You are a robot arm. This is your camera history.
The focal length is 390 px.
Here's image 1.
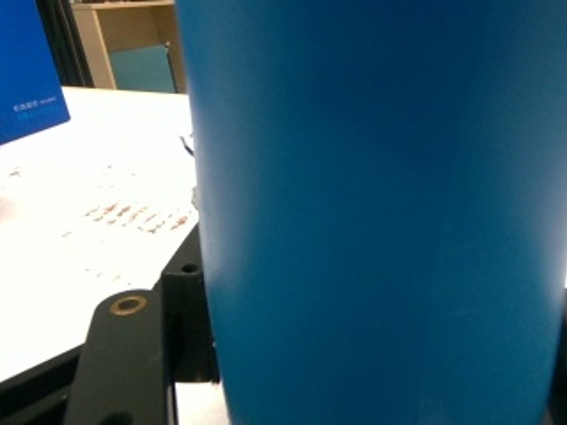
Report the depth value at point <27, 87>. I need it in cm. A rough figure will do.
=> 41 centimetres.
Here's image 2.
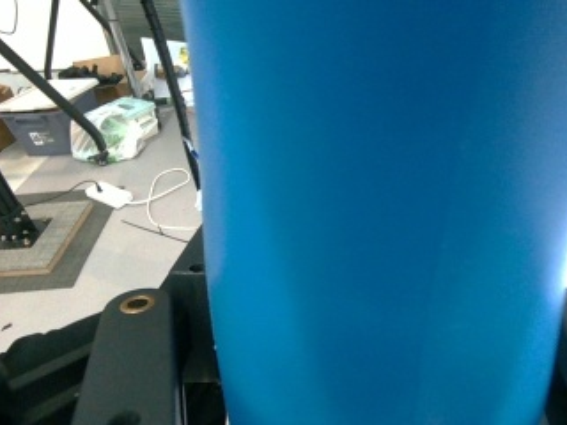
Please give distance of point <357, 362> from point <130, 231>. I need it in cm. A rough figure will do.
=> 167 centimetres.
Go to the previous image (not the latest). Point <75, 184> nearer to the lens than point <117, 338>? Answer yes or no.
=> No.
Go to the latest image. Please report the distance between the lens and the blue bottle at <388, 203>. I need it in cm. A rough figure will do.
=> 4 centimetres.
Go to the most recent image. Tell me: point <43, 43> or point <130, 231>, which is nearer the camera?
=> Point <130, 231>.
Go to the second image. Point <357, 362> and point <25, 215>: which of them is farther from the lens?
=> Point <25, 215>.
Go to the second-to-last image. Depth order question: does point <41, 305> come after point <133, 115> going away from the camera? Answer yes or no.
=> No.
